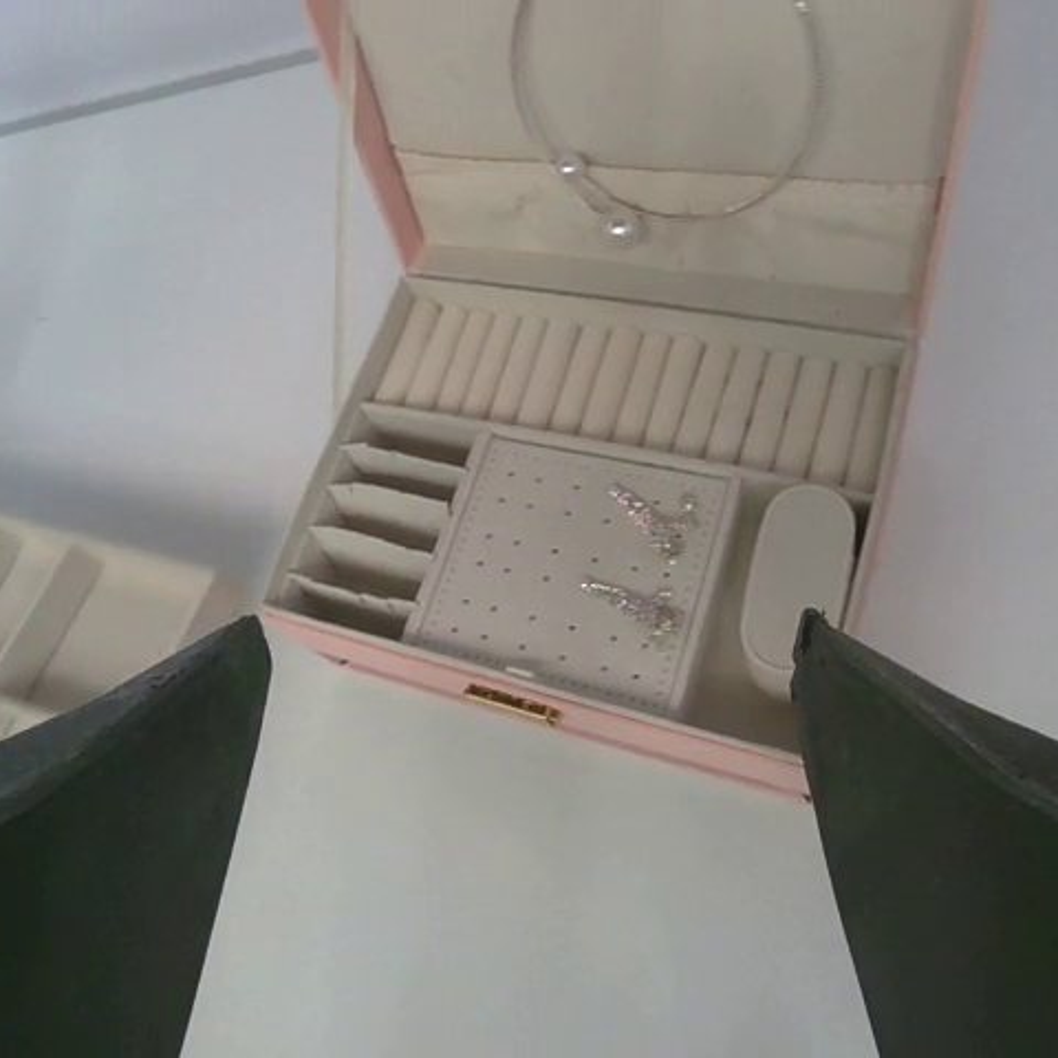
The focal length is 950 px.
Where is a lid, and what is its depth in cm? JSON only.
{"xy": [668, 82], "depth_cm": 33.2}
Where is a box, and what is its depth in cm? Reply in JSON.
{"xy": [702, 347], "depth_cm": 39.4}
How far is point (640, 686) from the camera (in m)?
0.340
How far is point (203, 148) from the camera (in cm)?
63.0
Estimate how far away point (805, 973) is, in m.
0.360
